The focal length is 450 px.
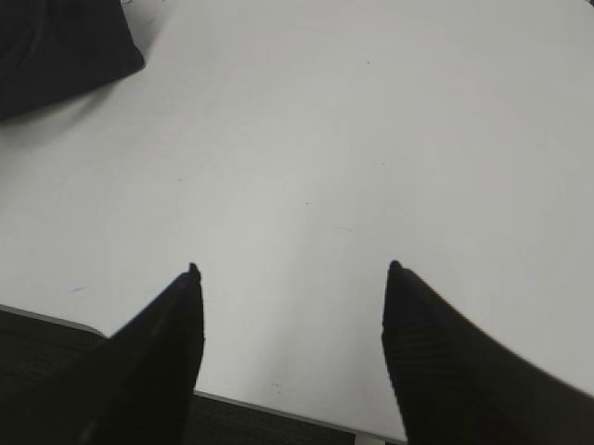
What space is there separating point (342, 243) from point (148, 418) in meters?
0.320

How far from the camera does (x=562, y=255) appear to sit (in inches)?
15.71

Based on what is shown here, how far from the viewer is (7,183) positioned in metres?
0.400

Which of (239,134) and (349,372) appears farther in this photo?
(239,134)

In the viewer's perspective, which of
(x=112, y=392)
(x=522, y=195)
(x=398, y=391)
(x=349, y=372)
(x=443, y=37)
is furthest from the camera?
(x=443, y=37)

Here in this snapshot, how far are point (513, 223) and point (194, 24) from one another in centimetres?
41.2

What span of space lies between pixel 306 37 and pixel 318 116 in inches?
5.05

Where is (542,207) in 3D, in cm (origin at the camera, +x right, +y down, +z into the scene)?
(22.6, 0.1, 42.7)

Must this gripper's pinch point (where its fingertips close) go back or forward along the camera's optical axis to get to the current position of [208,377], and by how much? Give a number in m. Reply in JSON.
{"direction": "forward", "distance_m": 0.202}

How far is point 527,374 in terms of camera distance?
0.074 meters

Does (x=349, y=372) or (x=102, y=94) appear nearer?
(x=349, y=372)

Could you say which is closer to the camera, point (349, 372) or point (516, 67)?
point (349, 372)

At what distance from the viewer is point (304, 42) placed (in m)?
0.538

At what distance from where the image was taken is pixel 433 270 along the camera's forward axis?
0.382 m

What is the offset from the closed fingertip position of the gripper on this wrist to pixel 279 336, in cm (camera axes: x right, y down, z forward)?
(-1.3, 7.3, 22.1)

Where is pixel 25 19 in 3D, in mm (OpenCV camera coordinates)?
(-233, -158, 390)

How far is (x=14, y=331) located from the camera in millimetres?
1122

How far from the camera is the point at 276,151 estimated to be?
1.453 ft

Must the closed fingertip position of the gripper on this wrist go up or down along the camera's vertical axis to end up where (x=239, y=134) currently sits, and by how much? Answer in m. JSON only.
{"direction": "up", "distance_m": 0.096}

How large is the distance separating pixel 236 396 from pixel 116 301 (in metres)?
0.116

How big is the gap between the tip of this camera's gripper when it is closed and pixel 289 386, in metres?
0.227

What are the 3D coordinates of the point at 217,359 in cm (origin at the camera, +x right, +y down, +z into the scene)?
(-5.9, 11.1, 33.0)

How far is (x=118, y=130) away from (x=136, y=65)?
9.0 centimetres

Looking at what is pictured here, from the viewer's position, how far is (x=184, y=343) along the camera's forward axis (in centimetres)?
9.8

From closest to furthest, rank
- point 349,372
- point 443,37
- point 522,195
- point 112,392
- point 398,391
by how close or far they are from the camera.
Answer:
point 112,392 < point 398,391 < point 349,372 < point 522,195 < point 443,37

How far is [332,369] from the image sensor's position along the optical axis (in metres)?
0.332

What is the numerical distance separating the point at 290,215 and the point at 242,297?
0.086 m
